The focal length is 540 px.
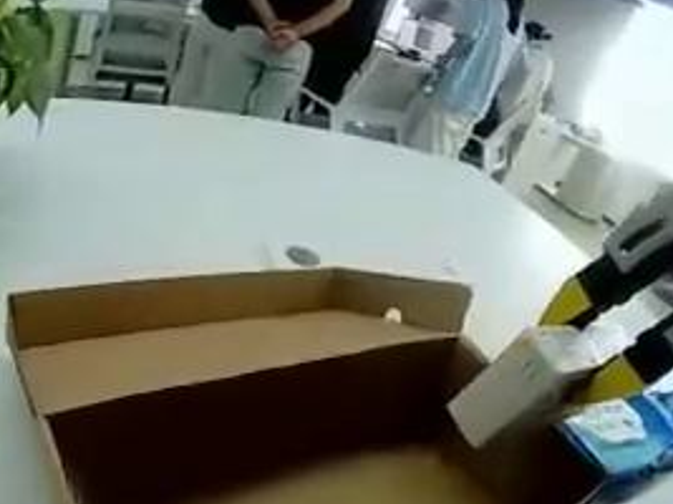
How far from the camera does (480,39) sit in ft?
7.453

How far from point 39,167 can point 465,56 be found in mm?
2113

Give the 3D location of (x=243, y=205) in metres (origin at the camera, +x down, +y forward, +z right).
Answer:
(-0.062, 0.681, -0.120)

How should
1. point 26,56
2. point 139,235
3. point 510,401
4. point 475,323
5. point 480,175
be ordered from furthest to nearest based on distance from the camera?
point 480,175 → point 475,323 → point 139,235 → point 26,56 → point 510,401

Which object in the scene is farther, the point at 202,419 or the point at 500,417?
the point at 202,419

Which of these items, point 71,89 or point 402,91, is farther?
point 71,89

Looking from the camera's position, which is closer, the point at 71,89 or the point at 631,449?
the point at 631,449

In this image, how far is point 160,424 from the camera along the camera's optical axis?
0.828 feet

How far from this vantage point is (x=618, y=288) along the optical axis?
24.1cm

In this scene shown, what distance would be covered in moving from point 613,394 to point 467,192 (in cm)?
88.8

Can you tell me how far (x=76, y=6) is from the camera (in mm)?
2555

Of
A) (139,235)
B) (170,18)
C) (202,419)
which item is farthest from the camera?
(170,18)

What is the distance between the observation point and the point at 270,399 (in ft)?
0.970

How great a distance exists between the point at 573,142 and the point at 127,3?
11.335 feet

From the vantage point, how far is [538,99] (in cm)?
317.0

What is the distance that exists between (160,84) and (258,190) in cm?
255.0

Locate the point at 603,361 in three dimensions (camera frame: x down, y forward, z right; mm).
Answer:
(52, 239, 134)

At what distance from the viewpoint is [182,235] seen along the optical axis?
0.568 m

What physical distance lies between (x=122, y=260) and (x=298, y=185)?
0.358 meters

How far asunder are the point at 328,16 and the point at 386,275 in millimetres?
1950

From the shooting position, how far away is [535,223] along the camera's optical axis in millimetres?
1068

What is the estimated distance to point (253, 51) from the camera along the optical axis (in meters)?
2.130

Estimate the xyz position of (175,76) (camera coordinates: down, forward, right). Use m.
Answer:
(-1.028, 2.847, -0.924)
